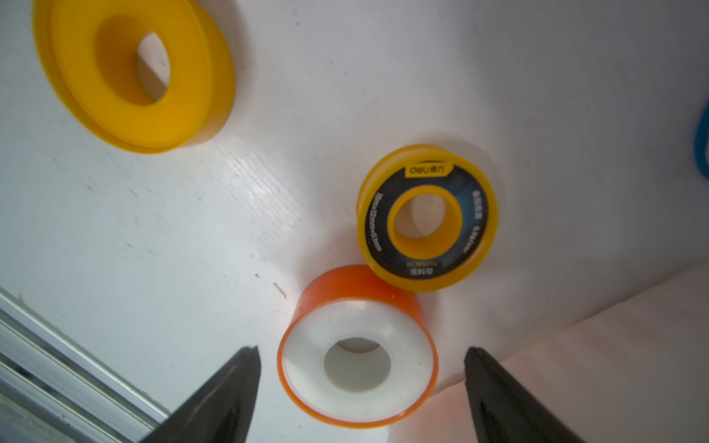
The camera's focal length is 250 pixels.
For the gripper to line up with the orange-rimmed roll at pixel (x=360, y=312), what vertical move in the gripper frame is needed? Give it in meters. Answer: 0.011 up
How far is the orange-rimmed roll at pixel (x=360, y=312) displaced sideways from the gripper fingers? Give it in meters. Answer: 0.001 right
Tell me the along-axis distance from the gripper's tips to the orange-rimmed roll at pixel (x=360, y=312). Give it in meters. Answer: 0.012
